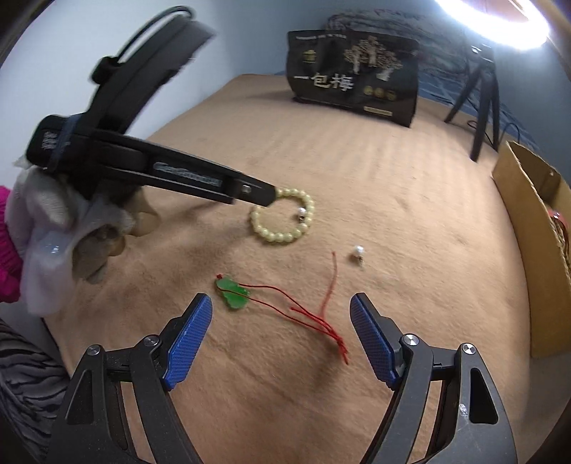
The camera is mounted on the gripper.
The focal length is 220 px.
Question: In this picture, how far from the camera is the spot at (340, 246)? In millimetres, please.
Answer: 169 millimetres

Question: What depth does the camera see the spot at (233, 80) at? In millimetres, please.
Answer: 507 millimetres

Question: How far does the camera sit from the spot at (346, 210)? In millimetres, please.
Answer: 190 millimetres

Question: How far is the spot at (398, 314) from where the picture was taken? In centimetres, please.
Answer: 12.9 centimetres

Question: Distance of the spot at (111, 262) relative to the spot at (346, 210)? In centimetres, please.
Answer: 26.0 centimetres

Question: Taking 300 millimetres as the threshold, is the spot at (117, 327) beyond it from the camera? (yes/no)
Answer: no

